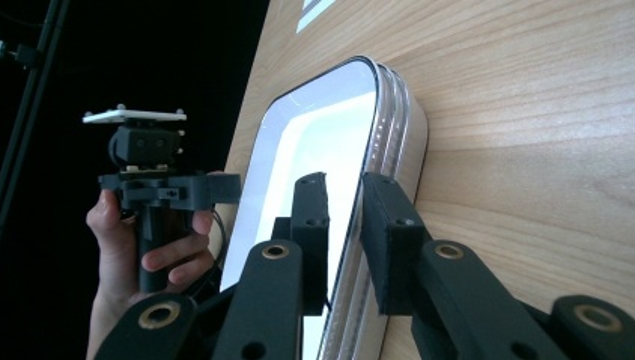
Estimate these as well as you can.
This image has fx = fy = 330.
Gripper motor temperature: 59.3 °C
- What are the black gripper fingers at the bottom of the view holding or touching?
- They seem to be at the rim of the white, round-cornered container, with one finger on either side of its edge.
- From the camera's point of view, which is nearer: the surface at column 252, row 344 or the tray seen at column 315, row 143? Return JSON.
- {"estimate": "surface at column 252, row 344"}
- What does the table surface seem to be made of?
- Light wood or wood-look laminate
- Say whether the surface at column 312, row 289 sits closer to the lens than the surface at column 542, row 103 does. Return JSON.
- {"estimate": true}
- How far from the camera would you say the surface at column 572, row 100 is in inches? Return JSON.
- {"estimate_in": 3.5}
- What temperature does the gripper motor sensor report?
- The gripper motor sensor reports 59.3 °C.
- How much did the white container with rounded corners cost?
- I can't tell its price from the photo.
